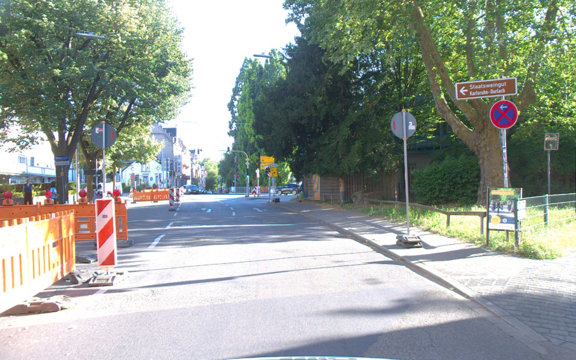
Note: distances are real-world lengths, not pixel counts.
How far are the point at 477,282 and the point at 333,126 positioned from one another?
2220cm

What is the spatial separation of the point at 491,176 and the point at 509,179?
3.94 m

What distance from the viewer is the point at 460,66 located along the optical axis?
1080 inches

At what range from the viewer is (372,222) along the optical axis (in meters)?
16.6

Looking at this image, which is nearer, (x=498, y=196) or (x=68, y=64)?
(x=498, y=196)

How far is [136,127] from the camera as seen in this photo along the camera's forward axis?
4734cm

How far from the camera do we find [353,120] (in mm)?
28364

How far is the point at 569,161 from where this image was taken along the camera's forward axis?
79.8ft

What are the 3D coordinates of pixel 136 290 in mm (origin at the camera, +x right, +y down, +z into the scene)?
(-2250, 1559, 6960)

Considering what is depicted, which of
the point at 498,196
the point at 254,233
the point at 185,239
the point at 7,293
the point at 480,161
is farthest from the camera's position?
the point at 480,161

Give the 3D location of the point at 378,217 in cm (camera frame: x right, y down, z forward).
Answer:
(316, 143, 1788)

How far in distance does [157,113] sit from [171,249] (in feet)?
101

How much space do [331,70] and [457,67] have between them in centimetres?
735

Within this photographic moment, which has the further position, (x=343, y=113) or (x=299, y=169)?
(x=299, y=169)

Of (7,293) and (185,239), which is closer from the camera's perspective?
(7,293)

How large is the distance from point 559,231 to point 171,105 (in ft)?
109

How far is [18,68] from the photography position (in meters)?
29.5

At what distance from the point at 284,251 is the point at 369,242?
2626 mm

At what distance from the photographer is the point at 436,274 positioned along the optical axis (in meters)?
7.60

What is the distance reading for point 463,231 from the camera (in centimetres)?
1229

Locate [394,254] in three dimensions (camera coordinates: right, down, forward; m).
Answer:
(2.11, 1.53, 10.03)

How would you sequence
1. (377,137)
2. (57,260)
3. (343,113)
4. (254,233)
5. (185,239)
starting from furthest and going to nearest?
(343,113)
(377,137)
(254,233)
(185,239)
(57,260)

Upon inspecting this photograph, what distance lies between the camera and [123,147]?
47.8 metres
